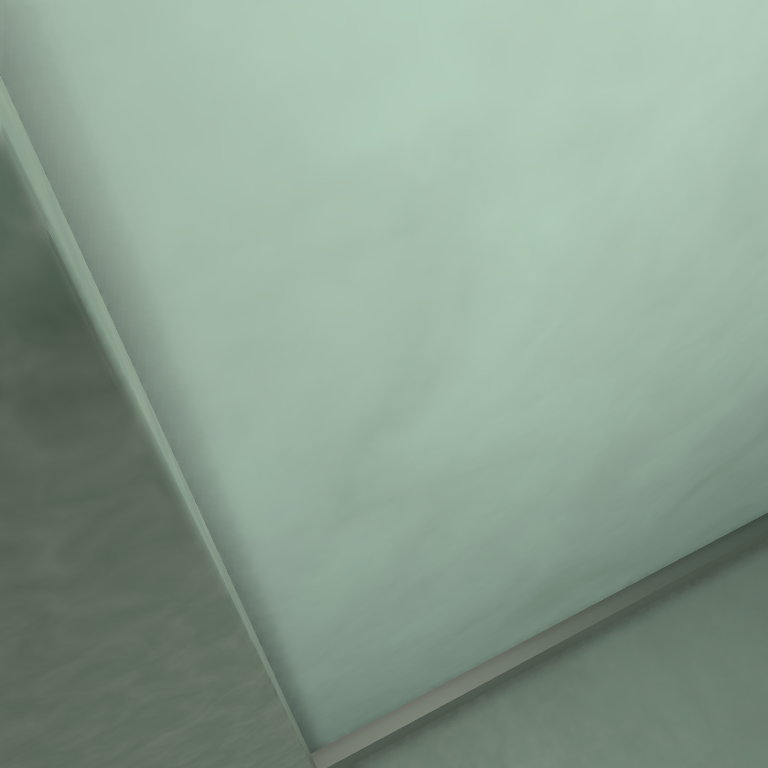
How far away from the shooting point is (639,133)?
0.658 meters

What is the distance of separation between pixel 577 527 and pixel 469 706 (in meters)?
0.894

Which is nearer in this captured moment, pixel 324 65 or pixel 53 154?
pixel 53 154

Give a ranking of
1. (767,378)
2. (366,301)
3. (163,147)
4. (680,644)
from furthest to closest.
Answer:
(680,644) > (767,378) > (366,301) > (163,147)

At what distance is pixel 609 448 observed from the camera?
1.216m

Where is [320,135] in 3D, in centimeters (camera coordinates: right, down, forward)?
(-4.7, -18.5, 50.3)

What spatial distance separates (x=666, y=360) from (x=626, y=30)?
609 mm

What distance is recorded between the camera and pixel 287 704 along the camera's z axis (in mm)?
1306

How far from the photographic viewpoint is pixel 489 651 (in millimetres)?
1919

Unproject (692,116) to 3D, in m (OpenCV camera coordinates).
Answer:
(0.308, -0.267, 0.675)

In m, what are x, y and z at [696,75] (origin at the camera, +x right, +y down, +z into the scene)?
(0.294, -0.290, 0.636)

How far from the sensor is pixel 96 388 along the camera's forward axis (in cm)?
42.1

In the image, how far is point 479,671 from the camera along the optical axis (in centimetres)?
197.0

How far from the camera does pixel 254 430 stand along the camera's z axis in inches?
28.34

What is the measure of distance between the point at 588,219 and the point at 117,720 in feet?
2.579

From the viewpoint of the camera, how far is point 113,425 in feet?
1.479

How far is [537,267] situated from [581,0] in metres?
0.275

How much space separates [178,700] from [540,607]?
121.0cm

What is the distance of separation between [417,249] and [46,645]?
49.5 cm

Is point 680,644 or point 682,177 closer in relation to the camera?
point 682,177

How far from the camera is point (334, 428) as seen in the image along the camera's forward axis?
78.4 cm

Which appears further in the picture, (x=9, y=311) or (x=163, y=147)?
(x=163, y=147)

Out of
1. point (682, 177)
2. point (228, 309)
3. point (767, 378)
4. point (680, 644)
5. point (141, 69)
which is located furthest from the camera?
point (680, 644)
